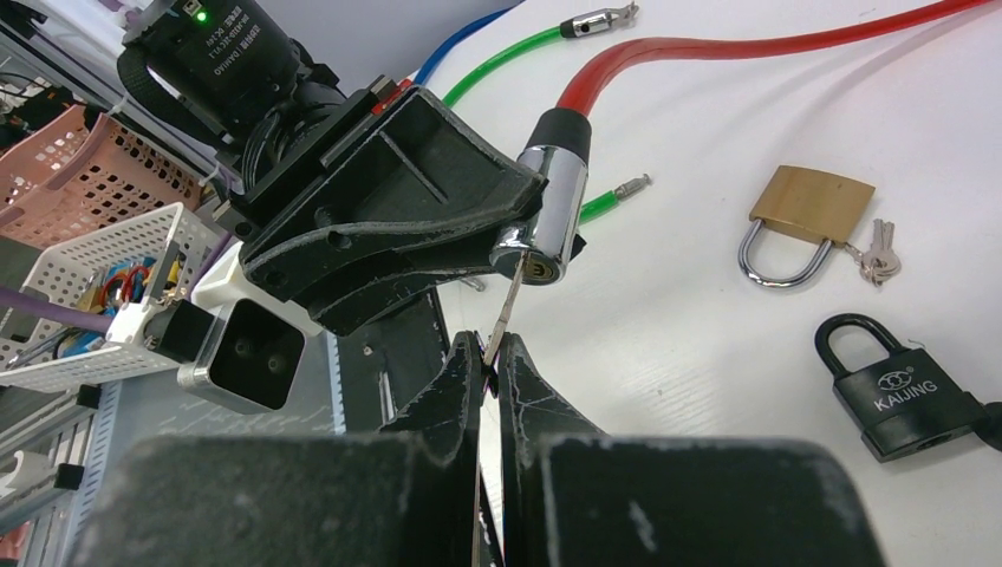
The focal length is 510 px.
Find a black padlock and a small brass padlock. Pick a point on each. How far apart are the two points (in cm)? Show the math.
Black padlock: at (912, 410), depth ≈ 28.1 cm
Small brass padlock: at (812, 203), depth ≈ 37.1 cm
Difference across the image ≈ 12.9 cm
Depth difference = 37.1 − 28.1 = 9.0 cm
Total distance = √(difference across the image² + depth difference²) = √(12.9² + 9.0²) = 15.7 cm
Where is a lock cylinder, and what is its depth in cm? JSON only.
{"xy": [540, 236], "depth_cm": 15.1}
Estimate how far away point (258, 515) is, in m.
0.031
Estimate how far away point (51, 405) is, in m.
0.679
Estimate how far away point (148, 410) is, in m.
0.623
